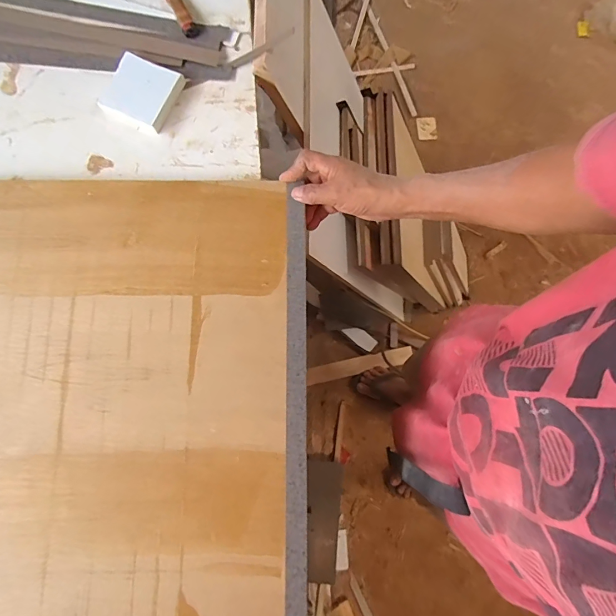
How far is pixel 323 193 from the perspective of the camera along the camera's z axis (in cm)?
44.6

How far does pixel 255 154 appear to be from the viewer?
49.7cm

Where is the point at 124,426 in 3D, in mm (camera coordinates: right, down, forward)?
(-201, 129, 429)

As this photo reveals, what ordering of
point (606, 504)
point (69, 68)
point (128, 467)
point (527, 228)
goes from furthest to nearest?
point (69, 68)
point (128, 467)
point (527, 228)
point (606, 504)

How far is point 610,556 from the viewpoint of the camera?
19.7 cm

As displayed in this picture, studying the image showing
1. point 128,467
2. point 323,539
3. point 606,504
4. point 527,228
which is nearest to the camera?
point 606,504

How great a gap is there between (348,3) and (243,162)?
142.9 cm

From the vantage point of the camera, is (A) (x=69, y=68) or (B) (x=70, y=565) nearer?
(B) (x=70, y=565)

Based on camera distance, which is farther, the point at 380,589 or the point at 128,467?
the point at 380,589

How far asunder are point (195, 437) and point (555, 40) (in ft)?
5.910

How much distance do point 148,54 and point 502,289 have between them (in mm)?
1235

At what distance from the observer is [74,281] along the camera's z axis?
45.3 centimetres

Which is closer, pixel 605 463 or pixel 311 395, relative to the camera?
pixel 605 463

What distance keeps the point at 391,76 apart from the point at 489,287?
818 mm

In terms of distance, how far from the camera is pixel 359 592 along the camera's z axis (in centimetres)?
110.8

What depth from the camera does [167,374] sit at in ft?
1.433

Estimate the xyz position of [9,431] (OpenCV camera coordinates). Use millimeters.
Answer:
(-323, 133, 425)

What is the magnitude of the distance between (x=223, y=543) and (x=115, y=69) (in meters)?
0.590

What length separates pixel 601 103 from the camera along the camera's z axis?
1406 millimetres

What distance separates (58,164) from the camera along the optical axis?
0.493 meters

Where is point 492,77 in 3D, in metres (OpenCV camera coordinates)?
(0.661, -0.828, 1.407)

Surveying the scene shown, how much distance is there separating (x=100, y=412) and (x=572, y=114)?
172.1 centimetres

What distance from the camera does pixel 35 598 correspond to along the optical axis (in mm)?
393
